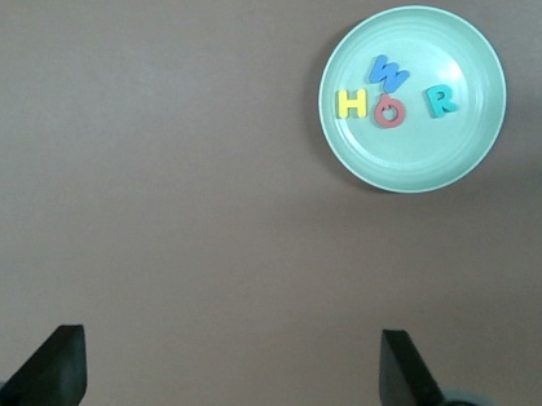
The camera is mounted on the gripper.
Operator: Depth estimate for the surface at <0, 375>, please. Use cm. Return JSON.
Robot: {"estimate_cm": 63.5}
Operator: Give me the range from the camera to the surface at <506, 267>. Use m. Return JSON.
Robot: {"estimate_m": 0.592}
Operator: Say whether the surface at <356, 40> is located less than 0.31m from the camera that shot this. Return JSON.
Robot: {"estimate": false}
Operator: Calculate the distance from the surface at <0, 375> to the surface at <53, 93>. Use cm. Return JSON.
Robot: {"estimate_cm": 35.9}
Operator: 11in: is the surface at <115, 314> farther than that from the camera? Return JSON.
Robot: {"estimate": true}
